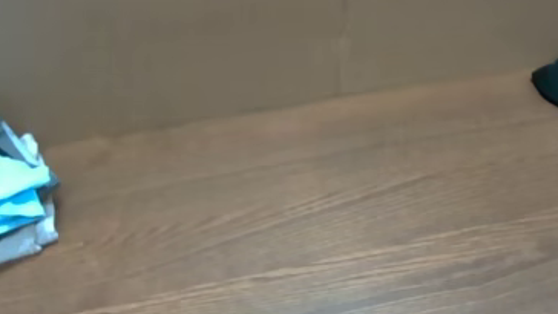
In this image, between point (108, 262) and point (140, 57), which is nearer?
point (108, 262)

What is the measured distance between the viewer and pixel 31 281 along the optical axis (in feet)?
2.093

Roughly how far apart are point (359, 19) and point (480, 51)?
0.890ft

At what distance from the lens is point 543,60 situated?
3.335ft

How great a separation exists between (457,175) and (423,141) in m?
0.095

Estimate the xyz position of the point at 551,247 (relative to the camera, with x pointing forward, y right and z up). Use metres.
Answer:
(0.649, 0.362, -0.120)

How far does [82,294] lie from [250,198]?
0.268 metres

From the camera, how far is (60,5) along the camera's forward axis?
72.5 cm

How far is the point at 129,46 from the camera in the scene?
790 mm

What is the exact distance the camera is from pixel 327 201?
73.5 cm

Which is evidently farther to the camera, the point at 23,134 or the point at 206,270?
the point at 23,134

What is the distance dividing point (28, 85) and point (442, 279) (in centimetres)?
67.9

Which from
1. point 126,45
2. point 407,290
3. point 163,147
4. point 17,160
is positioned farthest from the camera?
point 163,147

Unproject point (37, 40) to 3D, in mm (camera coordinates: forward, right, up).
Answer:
(749, -357, 171)

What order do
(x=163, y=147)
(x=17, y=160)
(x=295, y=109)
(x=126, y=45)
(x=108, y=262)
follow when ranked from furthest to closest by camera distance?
(x=295, y=109) > (x=163, y=147) > (x=126, y=45) > (x=17, y=160) > (x=108, y=262)

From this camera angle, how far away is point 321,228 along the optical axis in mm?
693

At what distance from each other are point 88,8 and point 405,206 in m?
0.542

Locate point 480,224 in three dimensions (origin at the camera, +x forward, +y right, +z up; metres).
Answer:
(0.687, 0.281, -0.095)

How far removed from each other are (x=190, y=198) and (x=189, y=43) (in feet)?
0.822

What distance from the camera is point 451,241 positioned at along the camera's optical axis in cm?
66.6

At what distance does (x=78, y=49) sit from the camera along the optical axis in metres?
0.774

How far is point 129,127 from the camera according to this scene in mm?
884

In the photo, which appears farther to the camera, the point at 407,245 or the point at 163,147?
the point at 163,147
